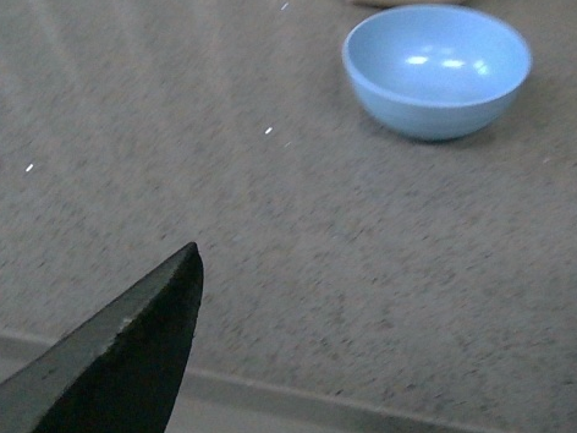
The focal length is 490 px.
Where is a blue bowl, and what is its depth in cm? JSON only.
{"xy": [434, 71], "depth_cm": 41.4}
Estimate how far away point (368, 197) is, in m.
0.323
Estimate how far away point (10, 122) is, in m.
0.394
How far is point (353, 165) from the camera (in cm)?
34.7
